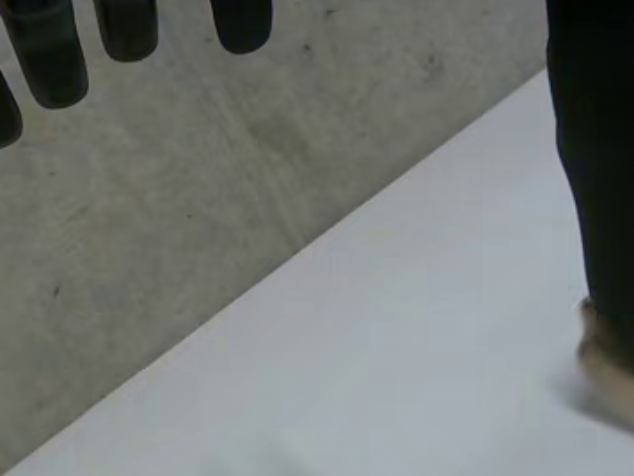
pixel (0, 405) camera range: 0.549 m.
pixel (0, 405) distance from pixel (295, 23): 0.421 m.
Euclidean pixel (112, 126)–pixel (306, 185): 0.187 m.
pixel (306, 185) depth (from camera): 0.663 m.
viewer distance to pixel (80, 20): 0.558 m.
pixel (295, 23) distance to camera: 0.645 m.
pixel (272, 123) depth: 0.643 m.
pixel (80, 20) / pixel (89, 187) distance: 0.133 m.
